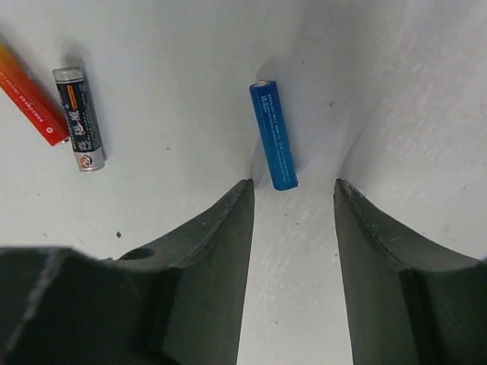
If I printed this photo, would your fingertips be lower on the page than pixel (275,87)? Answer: Yes.
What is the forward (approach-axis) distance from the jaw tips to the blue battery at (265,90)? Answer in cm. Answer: For the fingertips to be even with the blue battery at (265,90), the arm must advance 1.8 cm.
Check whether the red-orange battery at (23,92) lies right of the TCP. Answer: no
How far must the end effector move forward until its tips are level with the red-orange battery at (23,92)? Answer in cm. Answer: The approach-axis offset between the TCP and the red-orange battery at (23,92) is 2.2 cm.
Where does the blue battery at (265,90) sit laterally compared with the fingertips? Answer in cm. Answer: Relative to the jaws, the side-to-side position of the blue battery at (265,90) is 1.0 cm to the left.
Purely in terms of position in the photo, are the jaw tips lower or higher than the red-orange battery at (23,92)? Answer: The jaw tips are lower in the photo.
